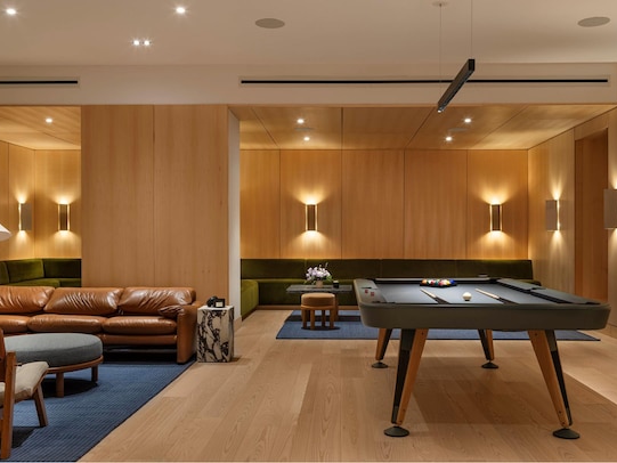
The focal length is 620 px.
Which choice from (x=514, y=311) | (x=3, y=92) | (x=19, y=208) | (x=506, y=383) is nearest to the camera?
(x=514, y=311)

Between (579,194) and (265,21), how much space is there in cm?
548

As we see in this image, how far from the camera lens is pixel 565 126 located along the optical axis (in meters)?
8.94

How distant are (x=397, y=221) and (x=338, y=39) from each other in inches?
212

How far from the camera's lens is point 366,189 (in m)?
11.6

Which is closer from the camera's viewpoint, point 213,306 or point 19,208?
point 213,306

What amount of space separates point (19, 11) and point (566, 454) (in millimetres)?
5994

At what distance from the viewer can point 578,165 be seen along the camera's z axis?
8.96m

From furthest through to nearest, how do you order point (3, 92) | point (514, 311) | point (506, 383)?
point (3, 92), point (506, 383), point (514, 311)

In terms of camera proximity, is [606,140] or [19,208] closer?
[606,140]

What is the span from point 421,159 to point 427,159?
0.11m

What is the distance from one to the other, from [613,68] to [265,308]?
673cm

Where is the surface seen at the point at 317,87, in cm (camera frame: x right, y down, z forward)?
(12, -181, 774)

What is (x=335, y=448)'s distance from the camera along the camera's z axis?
147 inches

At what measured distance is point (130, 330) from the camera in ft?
21.1

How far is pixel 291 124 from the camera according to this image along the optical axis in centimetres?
908

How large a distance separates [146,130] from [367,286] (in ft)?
12.9

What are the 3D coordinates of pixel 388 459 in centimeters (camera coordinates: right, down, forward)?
(46, 131, 355)

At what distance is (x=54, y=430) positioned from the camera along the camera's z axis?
163 inches

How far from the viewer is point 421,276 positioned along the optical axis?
36.5 ft

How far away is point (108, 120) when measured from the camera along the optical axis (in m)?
7.76

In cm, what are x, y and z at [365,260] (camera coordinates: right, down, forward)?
(106, 54, 1138)
